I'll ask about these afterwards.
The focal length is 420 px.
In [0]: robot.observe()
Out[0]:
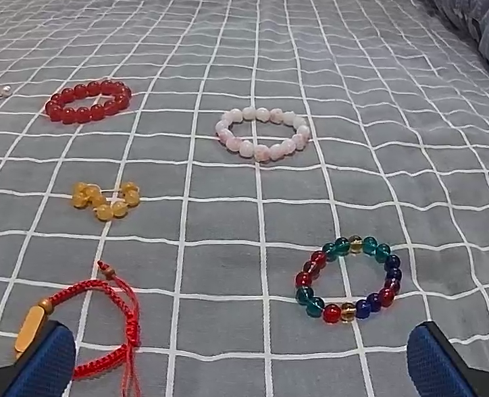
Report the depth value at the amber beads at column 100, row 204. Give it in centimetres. Around 26.4 cm
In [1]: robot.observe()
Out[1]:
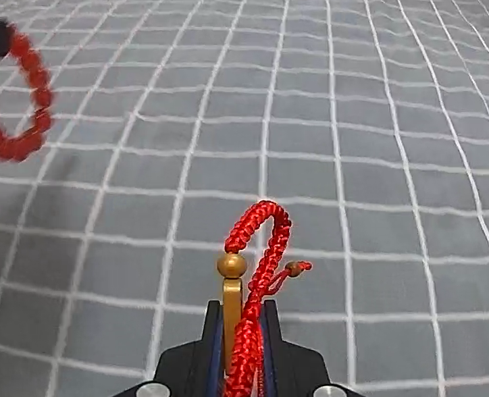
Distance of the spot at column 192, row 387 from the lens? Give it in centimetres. Around 7.7 cm
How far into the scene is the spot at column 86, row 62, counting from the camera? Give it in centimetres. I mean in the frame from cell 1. Around 36.0 cm
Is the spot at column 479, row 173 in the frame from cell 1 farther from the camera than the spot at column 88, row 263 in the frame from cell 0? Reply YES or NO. YES
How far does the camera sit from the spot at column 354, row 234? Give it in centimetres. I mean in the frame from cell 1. Around 23.9 cm
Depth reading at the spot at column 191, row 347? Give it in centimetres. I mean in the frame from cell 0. Around 19.8 cm
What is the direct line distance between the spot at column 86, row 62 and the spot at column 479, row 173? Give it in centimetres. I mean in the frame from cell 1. Around 35.2 cm
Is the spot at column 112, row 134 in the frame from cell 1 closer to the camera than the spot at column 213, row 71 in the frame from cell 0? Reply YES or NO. YES
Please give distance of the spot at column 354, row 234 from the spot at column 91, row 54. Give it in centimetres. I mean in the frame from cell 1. Around 30.0 cm
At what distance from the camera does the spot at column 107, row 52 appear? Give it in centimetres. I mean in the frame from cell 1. Around 37.2 cm
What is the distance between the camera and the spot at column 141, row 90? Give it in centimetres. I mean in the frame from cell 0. Around 39.1 cm
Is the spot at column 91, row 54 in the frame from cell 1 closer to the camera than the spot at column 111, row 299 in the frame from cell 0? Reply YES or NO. NO
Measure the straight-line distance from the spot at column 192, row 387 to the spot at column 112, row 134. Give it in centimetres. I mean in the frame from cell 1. Around 24.5 cm
